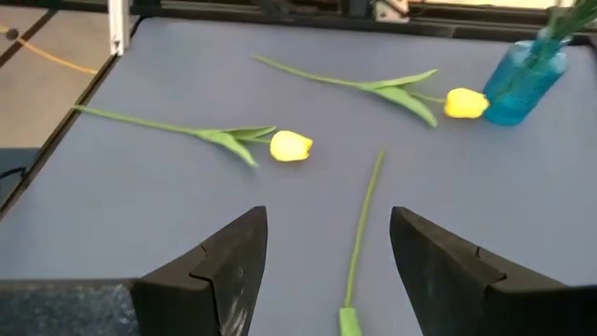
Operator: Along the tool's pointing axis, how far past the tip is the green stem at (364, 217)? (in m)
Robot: 0.180 meters
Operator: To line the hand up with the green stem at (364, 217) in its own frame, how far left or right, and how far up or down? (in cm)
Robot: right by 5.3 centimeters, then down by 10.2 centimeters
